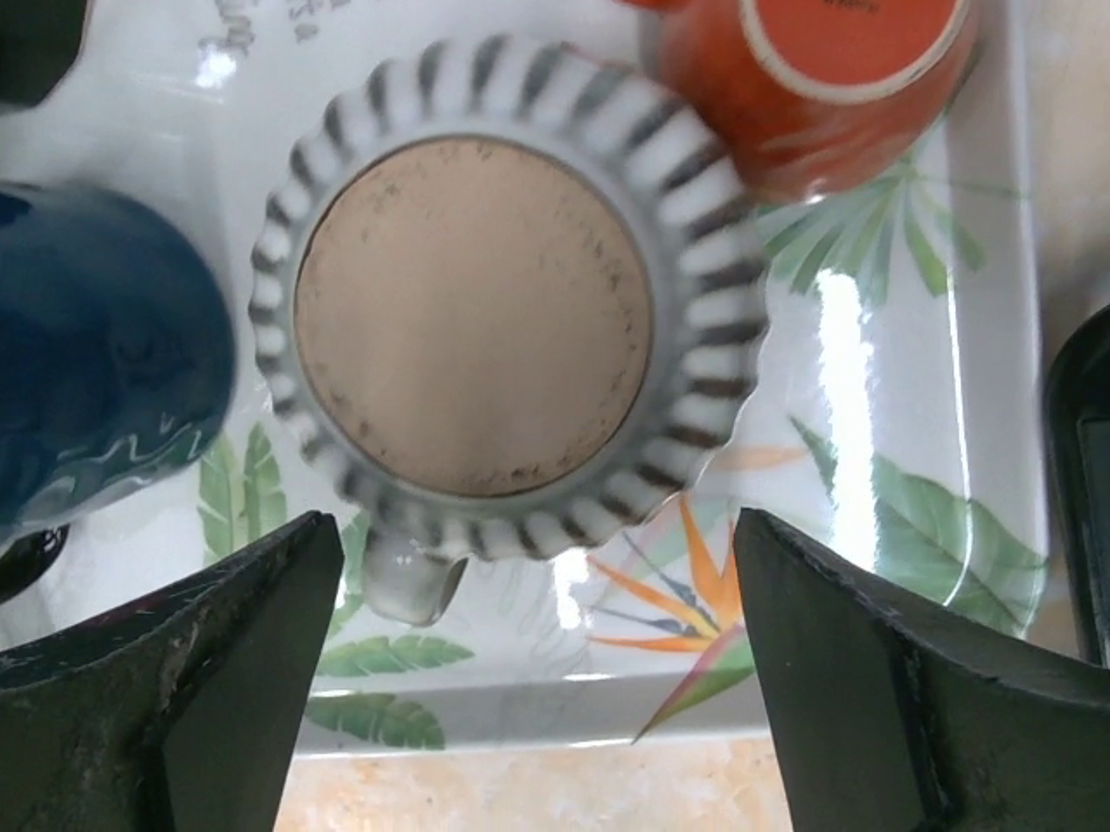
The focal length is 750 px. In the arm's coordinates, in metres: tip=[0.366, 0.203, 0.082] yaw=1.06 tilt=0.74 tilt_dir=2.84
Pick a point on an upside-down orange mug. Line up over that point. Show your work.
Upside-down orange mug: pixel (843, 70)
Spot straight below the gripper: (535, 524)
Gap right in the image ≈ 0.052 m
Gap up in the image ≈ 0.083 m
Image right, in the arm's axes = (cos(yaw), sin(yaw)) = (cos(1.06), sin(1.06)) = (0.489, 0.872)
Image up, in the arm's axes = (-sin(yaw), cos(yaw)) = (-0.872, 0.489)
Move = gap right · image right + gap up · image up = 0.052 · (0.489, 0.872) + 0.083 · (-0.872, 0.489) = (-0.047, 0.086) m
New position = tip + move = (0.366, 0.203) + (-0.047, 0.086) = (0.319, 0.289) m
Length of the move = √((-0.047)² + 0.086²) = 0.098 m
Already lined up (within 0.02 m)? 0.098 ≥ 0.02, so no
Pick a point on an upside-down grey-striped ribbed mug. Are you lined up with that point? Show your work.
Upside-down grey-striped ribbed mug: pixel (476, 312)
Spot straight below the gripper: (535, 524)
Gap right in the image ≈ -0.005 m
Gap up in the image ≈ 0.042 m
Image right, in the arm's axes = (cos(yaw), sin(yaw)) = (cos(1.06), sin(1.06)) = (0.489, 0.872)
Image up, in the arm's axes = (-sin(yaw), cos(yaw)) = (-0.872, 0.489)
Move = gap right · image right + gap up · image up = -0.005 · (0.489, 0.872) + 0.042 · (-0.872, 0.489) = (-0.039, 0.016) m
New position = tip + move = (0.366, 0.203) + (-0.039, 0.016) = (0.327, 0.219) m
Length of the move = √((-0.039)² + 0.016²) = 0.042 m
Lined up (within 0.02 m)? 0.042 ≥ 0.02, so no
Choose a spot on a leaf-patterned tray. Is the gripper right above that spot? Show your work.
Leaf-patterned tray: pixel (895, 399)
Spot straight below the gripper: (535, 524)
Gap right in the image ≈ 0.081 m
Gap up in the image ≈ 0.021 m
Image right, in the arm's axes = (cos(yaw), sin(yaw)) = (cos(1.06), sin(1.06)) = (0.489, 0.872)
Image up, in the arm's axes = (-sin(yaw), cos(yaw)) = (-0.872, 0.489)
Move = gap right · image right + gap up · image up = 0.081 · (0.489, 0.872) + 0.021 · (-0.872, 0.489) = (0.021, 0.081) m
New position = tip + move = (0.366, 0.203) + (0.021, 0.081) = (0.387, 0.284) m
Length of the move = √(0.021² + 0.081²) = 0.084 m
Lined up (within 0.02 m)? 0.084 ≥ 0.02, so no
